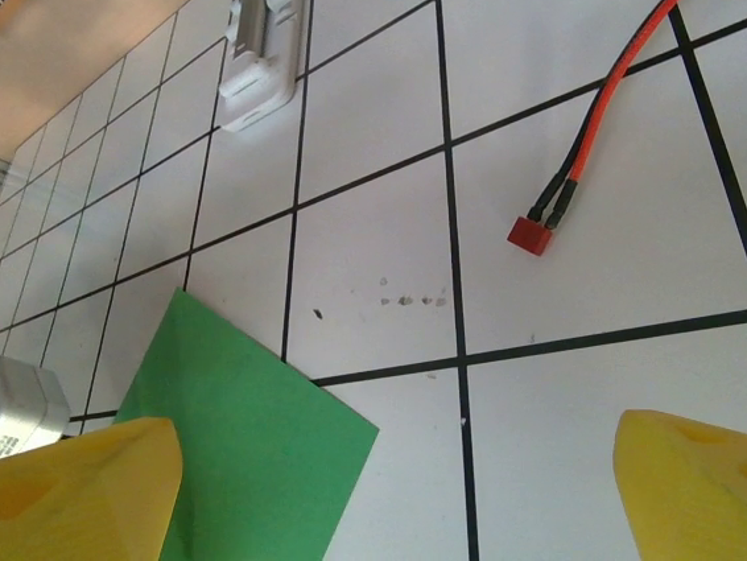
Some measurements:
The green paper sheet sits two hundred forty-one millimetres from the camera.
